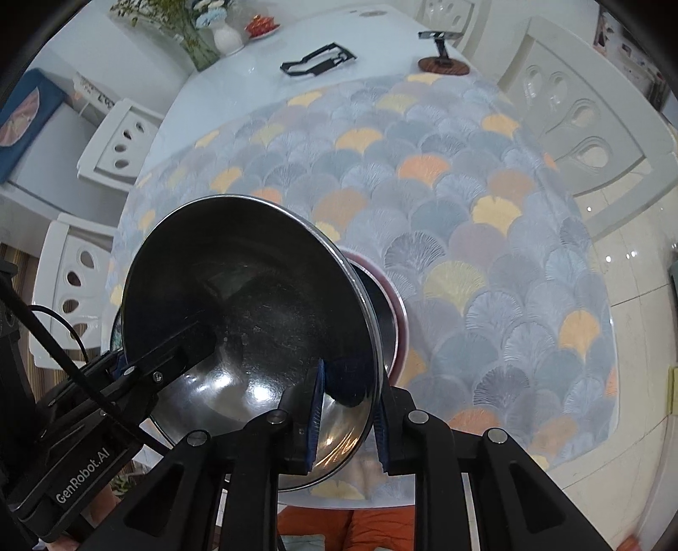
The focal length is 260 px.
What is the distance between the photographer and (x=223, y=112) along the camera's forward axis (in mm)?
392

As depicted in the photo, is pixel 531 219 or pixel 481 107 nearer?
pixel 531 219

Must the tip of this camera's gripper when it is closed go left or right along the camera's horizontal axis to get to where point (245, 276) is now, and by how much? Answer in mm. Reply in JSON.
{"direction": "left", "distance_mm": 49}

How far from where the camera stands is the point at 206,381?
12.7 centimetres

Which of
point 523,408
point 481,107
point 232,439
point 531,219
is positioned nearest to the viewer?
point 232,439

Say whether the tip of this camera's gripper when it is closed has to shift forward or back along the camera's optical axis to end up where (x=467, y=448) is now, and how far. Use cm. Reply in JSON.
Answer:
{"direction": "back", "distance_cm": 6.5}

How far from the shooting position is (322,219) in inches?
10.27

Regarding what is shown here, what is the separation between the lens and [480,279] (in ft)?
0.683

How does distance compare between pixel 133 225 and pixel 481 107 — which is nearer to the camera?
pixel 481 107

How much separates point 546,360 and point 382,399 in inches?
7.71

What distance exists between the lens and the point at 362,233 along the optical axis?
0.246 metres

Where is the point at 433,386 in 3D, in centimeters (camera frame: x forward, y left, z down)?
(20.1, -7.8, 7.3)

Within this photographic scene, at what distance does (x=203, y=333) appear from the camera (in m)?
0.119

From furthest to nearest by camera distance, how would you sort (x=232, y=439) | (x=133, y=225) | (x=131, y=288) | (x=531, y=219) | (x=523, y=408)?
(x=133, y=225) → (x=531, y=219) → (x=523, y=408) → (x=131, y=288) → (x=232, y=439)

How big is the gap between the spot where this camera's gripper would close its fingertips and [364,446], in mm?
122

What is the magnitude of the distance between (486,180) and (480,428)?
0.243 metres

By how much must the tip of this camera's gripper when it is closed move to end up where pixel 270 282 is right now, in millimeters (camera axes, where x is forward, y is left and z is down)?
(-4, 36, -45)

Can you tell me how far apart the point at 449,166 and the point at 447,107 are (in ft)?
0.385

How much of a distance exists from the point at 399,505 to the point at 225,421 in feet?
0.612

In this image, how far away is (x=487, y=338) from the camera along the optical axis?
197mm

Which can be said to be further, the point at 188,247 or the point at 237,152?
the point at 237,152

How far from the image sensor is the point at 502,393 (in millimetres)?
183

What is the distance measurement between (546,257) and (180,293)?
0.974 ft

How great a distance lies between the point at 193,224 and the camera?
0.316ft

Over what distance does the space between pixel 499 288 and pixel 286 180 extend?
0.261 meters

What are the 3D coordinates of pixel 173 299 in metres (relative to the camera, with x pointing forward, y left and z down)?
(0.115, 0.087, -0.001)

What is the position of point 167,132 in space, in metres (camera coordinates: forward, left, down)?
(0.458, 0.454, -0.436)
